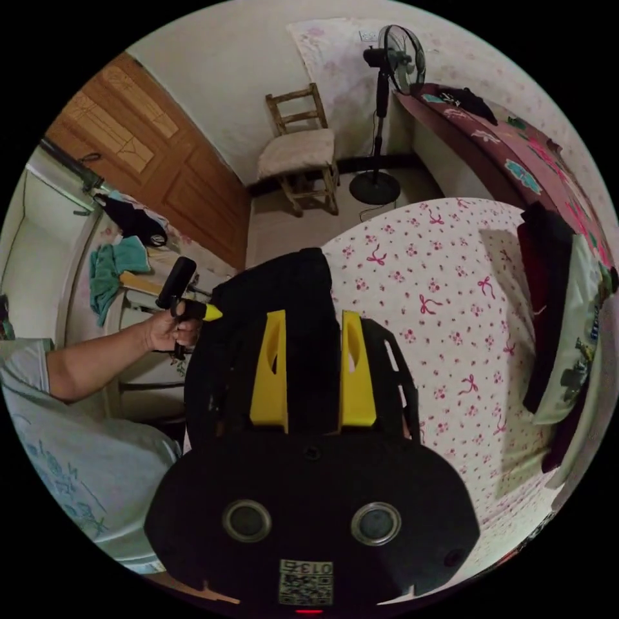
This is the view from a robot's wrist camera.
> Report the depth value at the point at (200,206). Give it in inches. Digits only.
32.5
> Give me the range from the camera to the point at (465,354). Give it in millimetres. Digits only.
171
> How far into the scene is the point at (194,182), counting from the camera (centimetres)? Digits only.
75.7
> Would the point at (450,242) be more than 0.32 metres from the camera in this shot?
no
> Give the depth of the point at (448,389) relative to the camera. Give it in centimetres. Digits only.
16.9
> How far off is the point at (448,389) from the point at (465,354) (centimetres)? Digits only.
4.7
